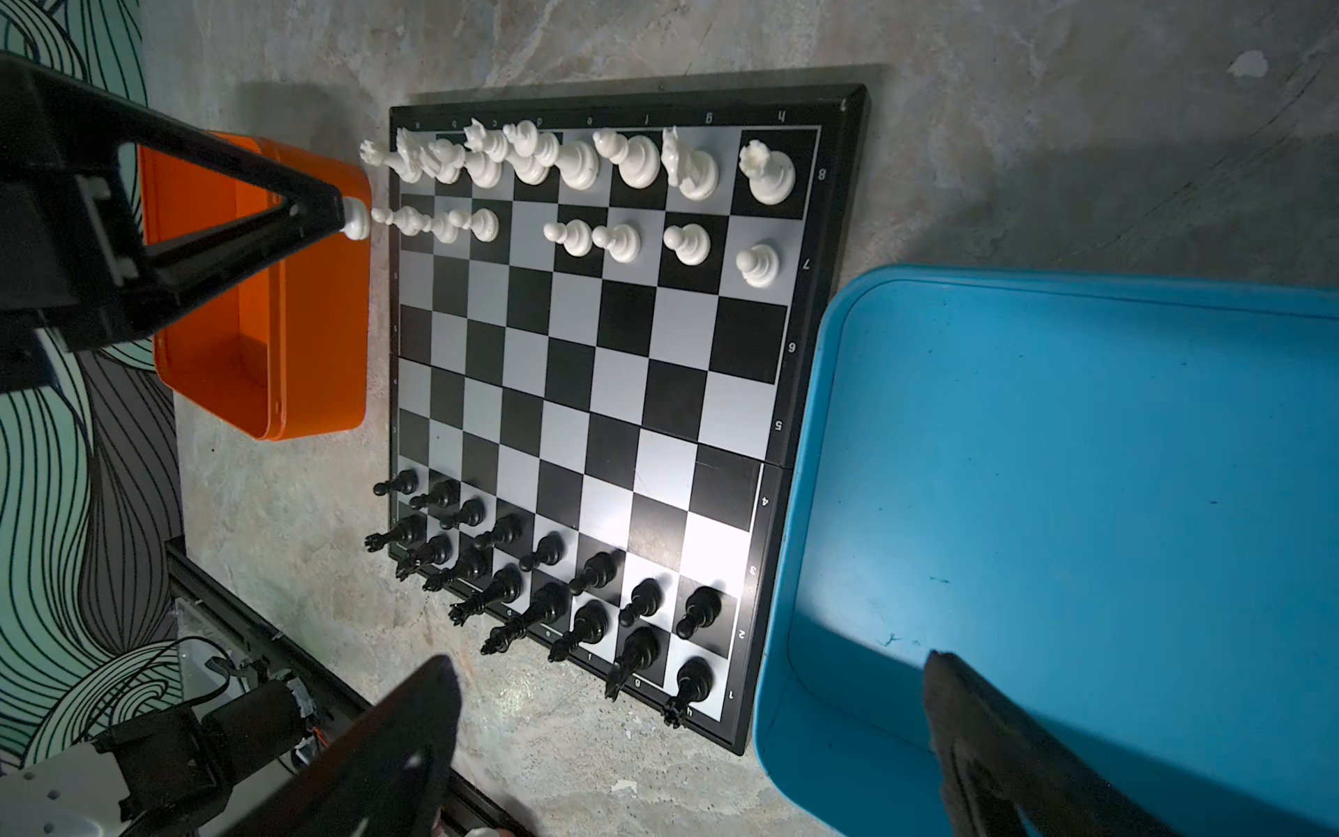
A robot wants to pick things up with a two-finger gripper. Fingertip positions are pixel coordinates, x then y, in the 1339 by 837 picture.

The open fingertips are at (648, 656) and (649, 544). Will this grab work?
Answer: No

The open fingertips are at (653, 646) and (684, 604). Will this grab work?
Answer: No

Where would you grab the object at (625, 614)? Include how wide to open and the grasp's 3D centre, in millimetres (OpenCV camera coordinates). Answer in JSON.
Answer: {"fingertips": [[637, 572], [651, 627]], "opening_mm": 27, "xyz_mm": [-22, 89, 240]}

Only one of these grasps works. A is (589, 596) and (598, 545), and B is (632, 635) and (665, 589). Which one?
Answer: A

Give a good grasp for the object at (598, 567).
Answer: [[566, 563], [626, 582]]

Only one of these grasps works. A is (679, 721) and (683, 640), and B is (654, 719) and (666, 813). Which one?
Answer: A

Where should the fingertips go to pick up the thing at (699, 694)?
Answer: [[693, 718], [694, 654]]

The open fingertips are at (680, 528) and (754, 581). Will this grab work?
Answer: No

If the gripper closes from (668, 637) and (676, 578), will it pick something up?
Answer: No

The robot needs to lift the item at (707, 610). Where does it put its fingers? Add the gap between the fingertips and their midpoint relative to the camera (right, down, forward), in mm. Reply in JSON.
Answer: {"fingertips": [[695, 639], [705, 578]], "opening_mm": 31, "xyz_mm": [6, 88, 226]}

